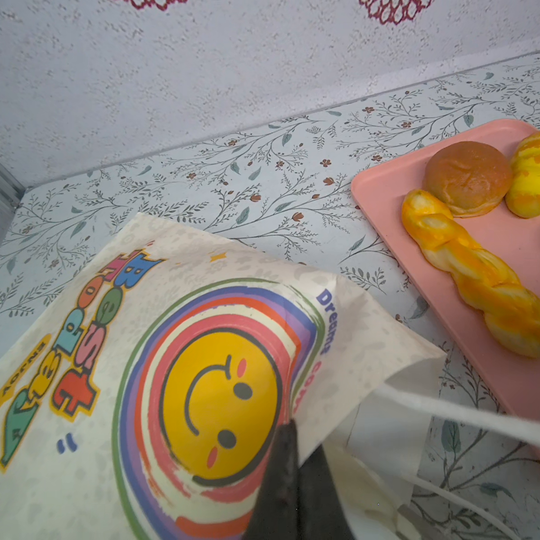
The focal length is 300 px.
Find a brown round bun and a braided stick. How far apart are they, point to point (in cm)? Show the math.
Brown round bun: pixel (466, 178), depth ≈ 33.3 cm
Braided stick: pixel (483, 276), depth ≈ 28.1 cm
Gap across the image ≈ 10.0 cm
Depth gap = 33.3 - 28.1 = 5.2 cm
Distance = √(gap across the image² + depth gap²) = √(10.0² + 5.2²) = 11.3 cm
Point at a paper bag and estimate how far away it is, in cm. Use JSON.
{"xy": [76, 374], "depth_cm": 14.9}
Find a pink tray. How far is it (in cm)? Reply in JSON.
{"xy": [529, 252], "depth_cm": 31.9}
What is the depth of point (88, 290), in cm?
18.5
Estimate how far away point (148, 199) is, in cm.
46.4
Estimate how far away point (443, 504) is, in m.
0.218
